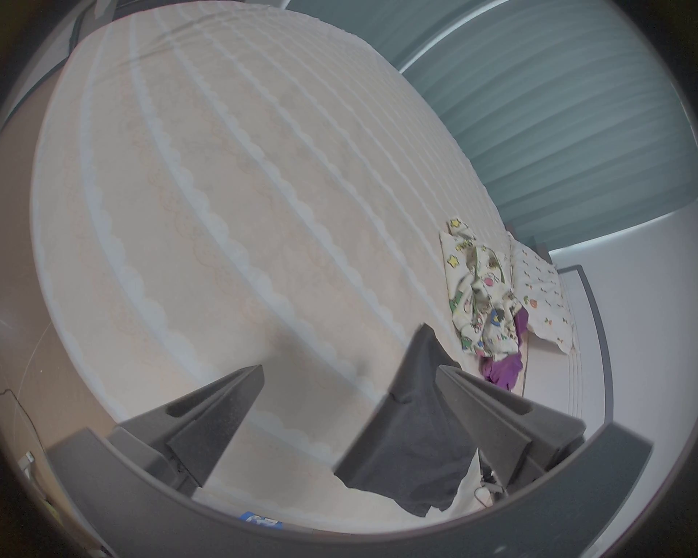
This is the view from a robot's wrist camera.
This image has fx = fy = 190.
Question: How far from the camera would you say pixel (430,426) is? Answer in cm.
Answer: Close to 18.8 cm.

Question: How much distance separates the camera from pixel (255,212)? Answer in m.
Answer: About 0.151 m from the camera.

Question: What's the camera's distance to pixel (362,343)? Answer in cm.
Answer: About 18.6 cm.

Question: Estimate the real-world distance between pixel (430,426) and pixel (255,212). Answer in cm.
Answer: Just about 30.9 cm.

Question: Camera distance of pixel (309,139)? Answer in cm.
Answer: I'd say 20.4 cm.

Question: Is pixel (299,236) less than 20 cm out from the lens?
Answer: yes

